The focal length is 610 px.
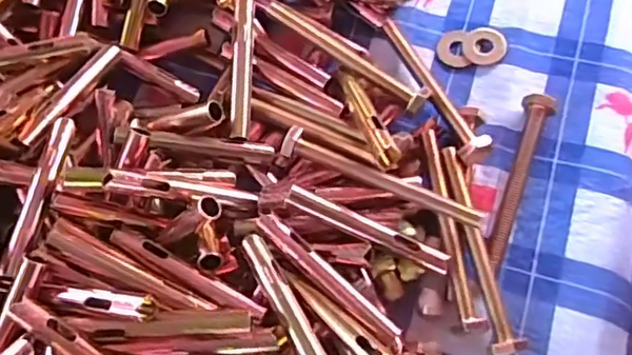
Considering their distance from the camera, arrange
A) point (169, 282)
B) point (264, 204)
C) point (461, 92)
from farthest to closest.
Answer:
point (461, 92) → point (264, 204) → point (169, 282)

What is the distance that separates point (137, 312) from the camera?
25.7 cm

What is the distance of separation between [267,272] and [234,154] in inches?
2.94

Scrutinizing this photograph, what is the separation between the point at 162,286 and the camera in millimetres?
278

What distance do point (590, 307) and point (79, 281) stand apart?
0.796 ft

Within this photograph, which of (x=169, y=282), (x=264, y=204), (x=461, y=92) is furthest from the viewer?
(x=461, y=92)

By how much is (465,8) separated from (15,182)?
27.1 centimetres

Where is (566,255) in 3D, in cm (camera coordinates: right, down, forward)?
(12.6, 3.9, 31.4)

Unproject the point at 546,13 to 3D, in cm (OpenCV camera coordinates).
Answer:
(13.6, -9.7, 36.7)

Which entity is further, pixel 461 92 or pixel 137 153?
pixel 461 92

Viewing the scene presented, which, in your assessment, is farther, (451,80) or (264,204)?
(451,80)

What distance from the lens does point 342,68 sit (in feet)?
1.130

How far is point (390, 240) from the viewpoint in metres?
0.298

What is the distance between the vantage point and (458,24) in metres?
0.372

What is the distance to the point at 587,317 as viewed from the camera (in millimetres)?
301

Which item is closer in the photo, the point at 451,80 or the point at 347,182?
the point at 347,182

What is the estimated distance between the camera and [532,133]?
0.336 m

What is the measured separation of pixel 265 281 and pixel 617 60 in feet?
0.766

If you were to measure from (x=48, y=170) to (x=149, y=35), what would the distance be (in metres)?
0.117

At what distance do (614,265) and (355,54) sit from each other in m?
0.173

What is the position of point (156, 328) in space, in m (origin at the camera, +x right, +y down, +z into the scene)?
(-0.070, 0.066, 0.267)

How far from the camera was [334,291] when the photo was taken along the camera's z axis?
288mm

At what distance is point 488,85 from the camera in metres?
0.354
